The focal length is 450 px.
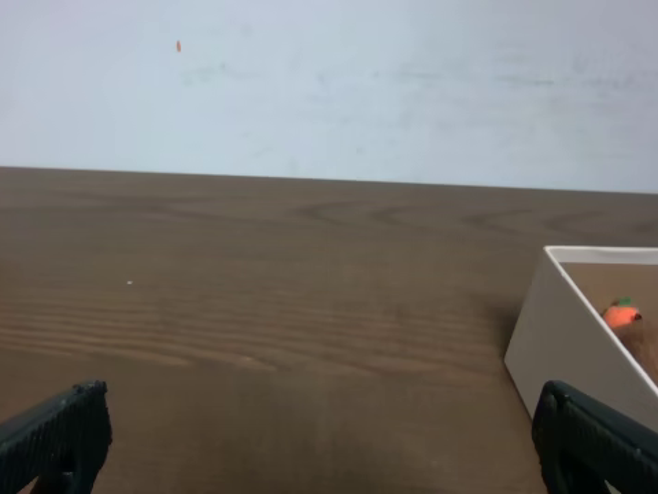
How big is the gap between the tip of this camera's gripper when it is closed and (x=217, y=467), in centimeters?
19.4

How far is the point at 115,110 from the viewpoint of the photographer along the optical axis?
22.46 inches

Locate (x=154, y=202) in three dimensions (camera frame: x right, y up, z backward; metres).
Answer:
(-0.214, 0.055, -0.538)

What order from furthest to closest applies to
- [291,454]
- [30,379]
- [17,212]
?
[17,212]
[30,379]
[291,454]

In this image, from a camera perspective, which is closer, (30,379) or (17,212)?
(30,379)

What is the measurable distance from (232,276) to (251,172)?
23.5 centimetres

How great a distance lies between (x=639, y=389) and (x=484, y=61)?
0.43m

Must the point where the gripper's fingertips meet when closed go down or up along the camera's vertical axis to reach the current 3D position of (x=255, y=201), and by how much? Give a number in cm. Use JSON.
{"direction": "up", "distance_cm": 9.1}

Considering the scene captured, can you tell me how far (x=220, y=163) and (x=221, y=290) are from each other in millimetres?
263

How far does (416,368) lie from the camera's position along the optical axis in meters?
0.33

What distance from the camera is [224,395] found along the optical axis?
0.30 meters

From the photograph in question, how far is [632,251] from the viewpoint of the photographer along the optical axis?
28.2cm

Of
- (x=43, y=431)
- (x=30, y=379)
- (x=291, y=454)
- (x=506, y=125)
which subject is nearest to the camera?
(x=43, y=431)

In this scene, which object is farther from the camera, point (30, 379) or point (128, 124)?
point (128, 124)

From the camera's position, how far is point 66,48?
0.53 meters

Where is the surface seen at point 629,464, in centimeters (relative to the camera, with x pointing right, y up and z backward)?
(4.6, -3.3, -6.9)

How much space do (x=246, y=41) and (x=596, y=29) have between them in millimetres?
399

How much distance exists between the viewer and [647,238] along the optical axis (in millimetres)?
509

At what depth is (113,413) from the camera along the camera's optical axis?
0.918 ft

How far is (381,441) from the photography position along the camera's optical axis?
0.899 feet

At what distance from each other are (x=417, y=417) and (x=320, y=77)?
0.41 metres

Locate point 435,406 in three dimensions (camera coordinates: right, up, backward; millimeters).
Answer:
(71, -107, -298)

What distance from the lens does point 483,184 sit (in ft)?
2.00

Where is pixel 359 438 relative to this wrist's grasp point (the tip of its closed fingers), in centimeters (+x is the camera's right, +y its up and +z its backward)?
(2.2, -8.4, -18.0)

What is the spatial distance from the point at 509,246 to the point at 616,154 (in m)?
0.23

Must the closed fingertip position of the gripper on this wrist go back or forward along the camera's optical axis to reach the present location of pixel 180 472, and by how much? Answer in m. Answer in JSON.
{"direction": "forward", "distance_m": 0.154}

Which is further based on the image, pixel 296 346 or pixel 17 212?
pixel 17 212
